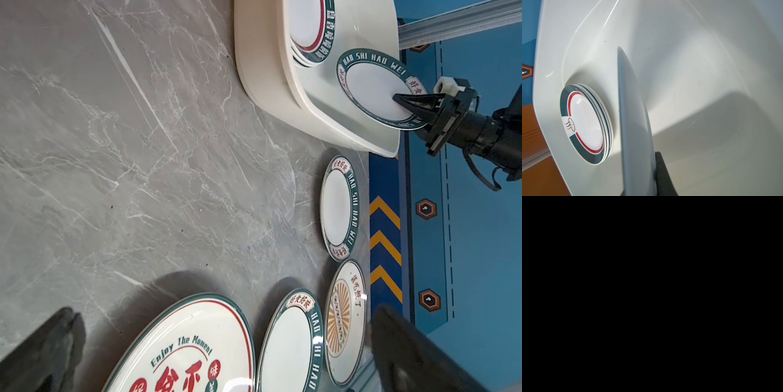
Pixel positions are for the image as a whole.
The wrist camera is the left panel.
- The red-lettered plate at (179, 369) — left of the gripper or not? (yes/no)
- yes
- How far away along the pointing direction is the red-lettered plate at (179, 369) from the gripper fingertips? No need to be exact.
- Projected onto the approach axis, the distance from the fingertips to the red-lettered plate at (179, 369) comes to 0.11 metres.
